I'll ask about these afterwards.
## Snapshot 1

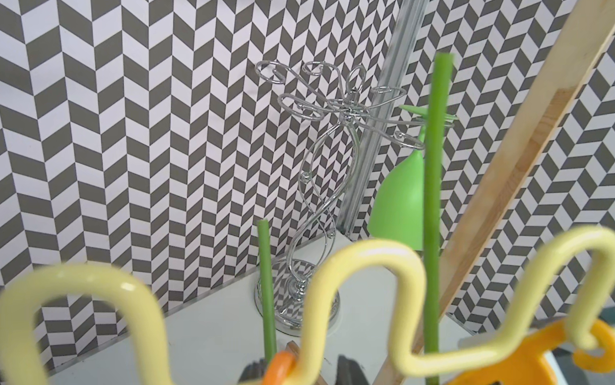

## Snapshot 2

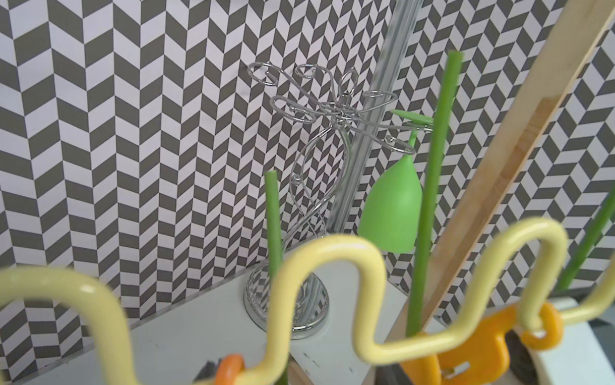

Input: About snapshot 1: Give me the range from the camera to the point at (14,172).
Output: 10.9 inches
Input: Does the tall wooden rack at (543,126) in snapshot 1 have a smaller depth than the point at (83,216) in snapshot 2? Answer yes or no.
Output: Yes
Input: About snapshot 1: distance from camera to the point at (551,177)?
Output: 21.4 inches
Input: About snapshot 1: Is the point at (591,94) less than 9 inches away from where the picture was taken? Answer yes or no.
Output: No
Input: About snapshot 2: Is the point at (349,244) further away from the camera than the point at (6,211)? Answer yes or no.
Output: No
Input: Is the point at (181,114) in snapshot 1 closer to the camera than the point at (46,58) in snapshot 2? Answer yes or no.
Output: No
